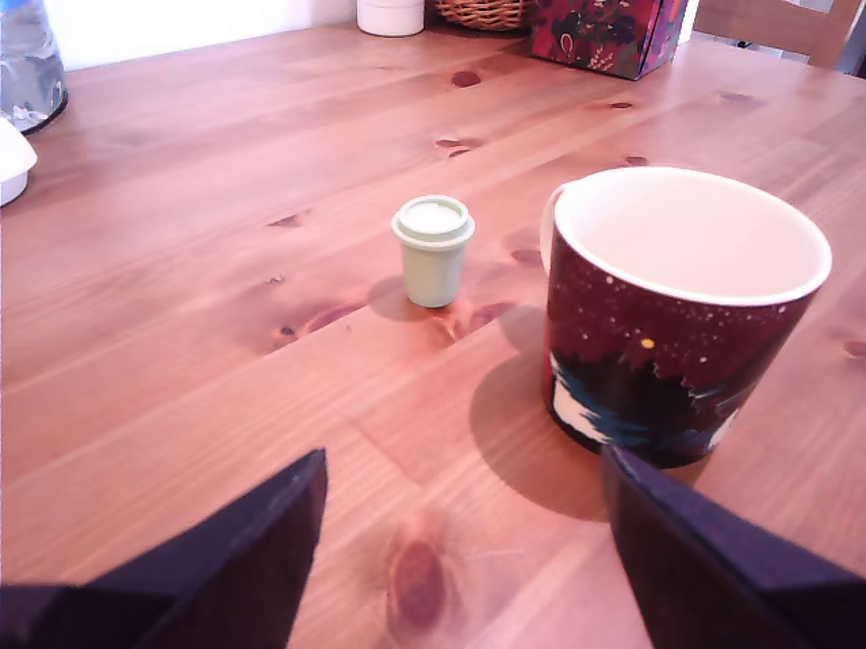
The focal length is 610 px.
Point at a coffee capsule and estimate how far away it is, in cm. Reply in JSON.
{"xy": [433, 252], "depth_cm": 25.9}
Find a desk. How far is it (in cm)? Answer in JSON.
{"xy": [204, 202], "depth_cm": 35.4}
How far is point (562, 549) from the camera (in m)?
0.191
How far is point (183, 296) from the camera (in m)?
0.285
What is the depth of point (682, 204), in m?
0.224
